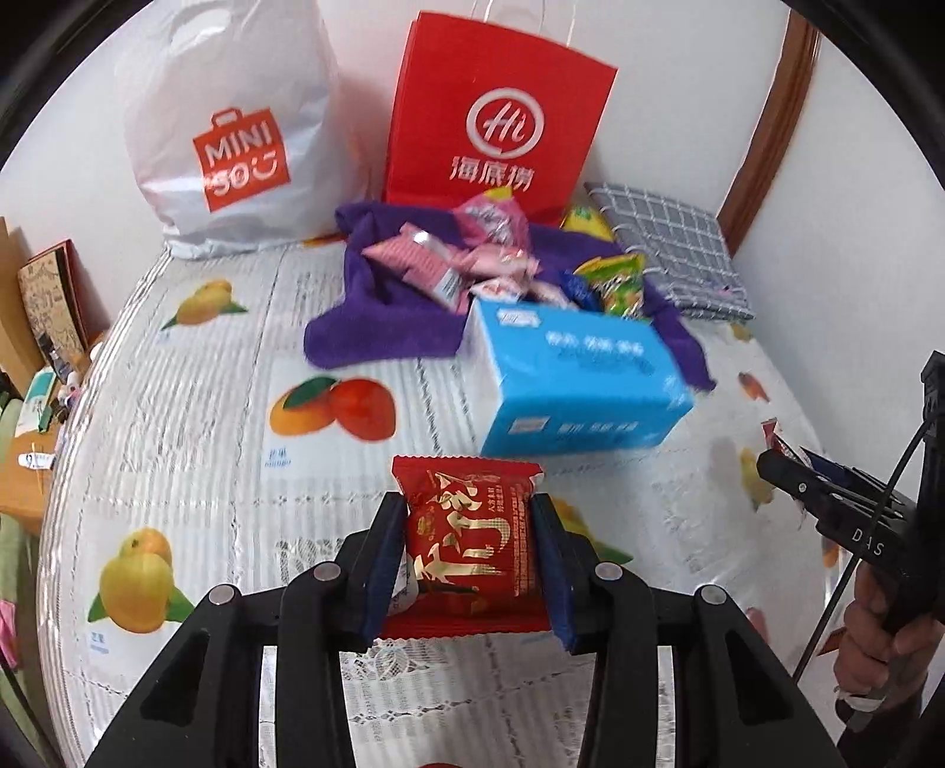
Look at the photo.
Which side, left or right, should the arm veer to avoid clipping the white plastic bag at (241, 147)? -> Right
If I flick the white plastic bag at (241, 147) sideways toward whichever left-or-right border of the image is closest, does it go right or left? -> Left
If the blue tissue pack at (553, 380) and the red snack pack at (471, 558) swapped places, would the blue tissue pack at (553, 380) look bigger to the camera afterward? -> Yes
